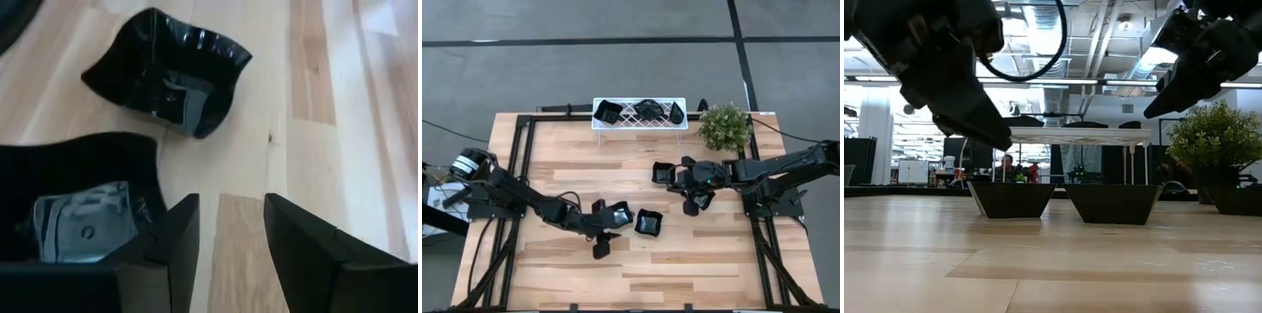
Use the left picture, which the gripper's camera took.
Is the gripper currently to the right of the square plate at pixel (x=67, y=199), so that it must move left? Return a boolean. true
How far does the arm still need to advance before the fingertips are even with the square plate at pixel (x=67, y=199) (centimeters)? 4.7cm more.
